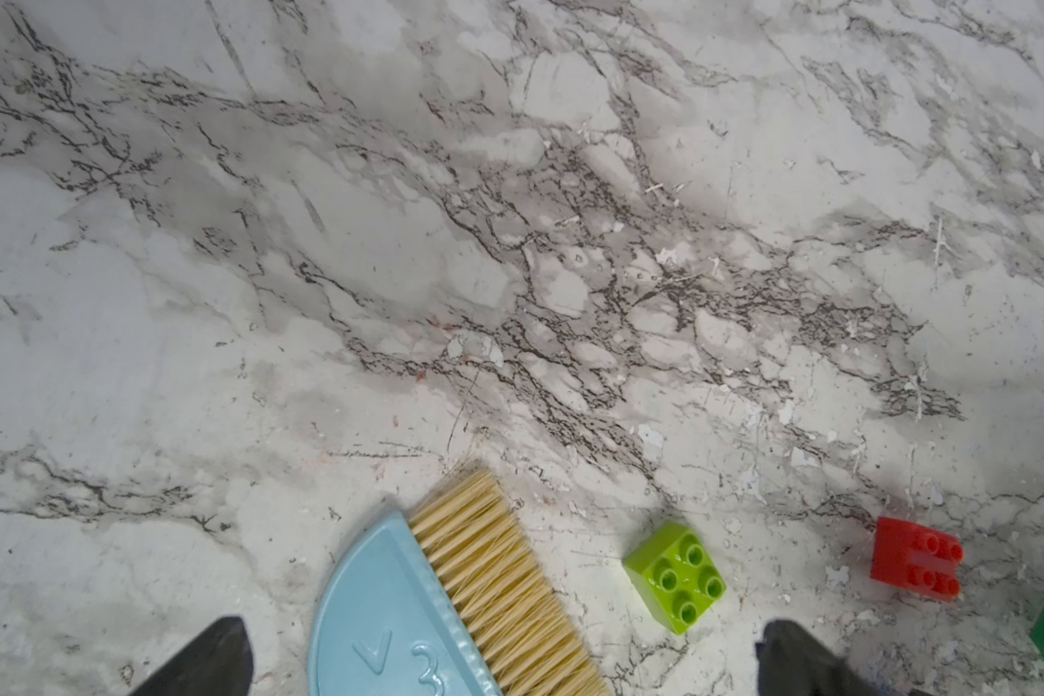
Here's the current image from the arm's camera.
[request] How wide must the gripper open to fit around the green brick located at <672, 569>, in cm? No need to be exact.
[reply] 3 cm.
